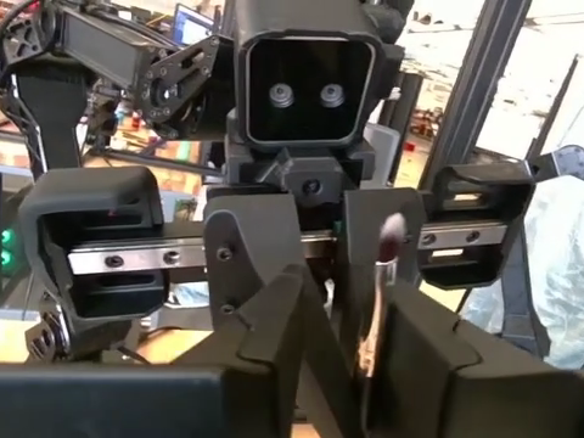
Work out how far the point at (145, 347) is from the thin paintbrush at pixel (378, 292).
~0.578 meters
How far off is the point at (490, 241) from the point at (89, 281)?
~0.168 meters
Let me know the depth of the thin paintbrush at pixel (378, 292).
~0.087 meters
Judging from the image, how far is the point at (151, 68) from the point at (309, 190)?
~0.163 meters
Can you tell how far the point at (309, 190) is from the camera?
~0.154 meters
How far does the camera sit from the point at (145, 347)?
~0.585 meters
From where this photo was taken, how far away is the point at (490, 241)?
~0.171 meters
